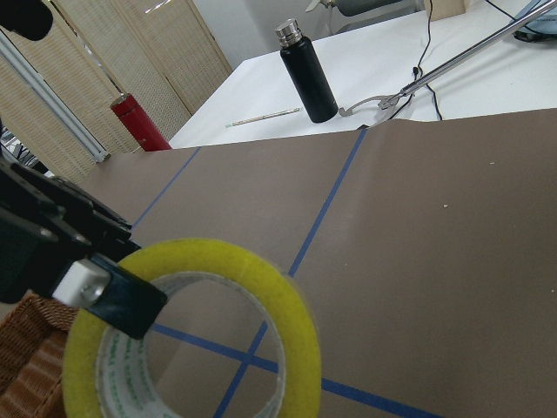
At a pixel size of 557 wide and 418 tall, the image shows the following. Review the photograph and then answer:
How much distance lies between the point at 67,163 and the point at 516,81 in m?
1.33

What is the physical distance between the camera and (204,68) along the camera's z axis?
211.1cm

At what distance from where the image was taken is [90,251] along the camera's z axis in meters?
0.17

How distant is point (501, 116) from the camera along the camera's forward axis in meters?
0.53

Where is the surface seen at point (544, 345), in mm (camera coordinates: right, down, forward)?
(212, 110, 318)

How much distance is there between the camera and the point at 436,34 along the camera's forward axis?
100.3 centimetres

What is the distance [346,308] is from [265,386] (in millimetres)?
114

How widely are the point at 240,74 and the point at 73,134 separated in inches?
25.45

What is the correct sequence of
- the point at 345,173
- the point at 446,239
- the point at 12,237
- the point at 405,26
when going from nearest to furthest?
the point at 12,237
the point at 446,239
the point at 345,173
the point at 405,26

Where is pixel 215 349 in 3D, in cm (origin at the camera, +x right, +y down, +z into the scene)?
(-7.3, 16.5, 46.6)

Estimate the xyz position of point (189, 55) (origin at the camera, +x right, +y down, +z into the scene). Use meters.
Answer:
(-0.452, -0.770, 2.029)

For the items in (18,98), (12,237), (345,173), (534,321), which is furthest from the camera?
(18,98)

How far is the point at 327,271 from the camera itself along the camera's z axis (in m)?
0.47

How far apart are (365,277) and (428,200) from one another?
12.5cm

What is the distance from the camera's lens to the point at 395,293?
41.2 cm

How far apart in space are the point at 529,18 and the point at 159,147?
35.73 inches

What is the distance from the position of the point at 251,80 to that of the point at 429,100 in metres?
0.73

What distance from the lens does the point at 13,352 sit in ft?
1.95

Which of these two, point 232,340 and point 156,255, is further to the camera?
point 232,340

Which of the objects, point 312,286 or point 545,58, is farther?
point 545,58

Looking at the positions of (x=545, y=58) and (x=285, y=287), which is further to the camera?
(x=545, y=58)

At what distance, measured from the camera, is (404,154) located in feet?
1.84

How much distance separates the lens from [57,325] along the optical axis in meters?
0.61
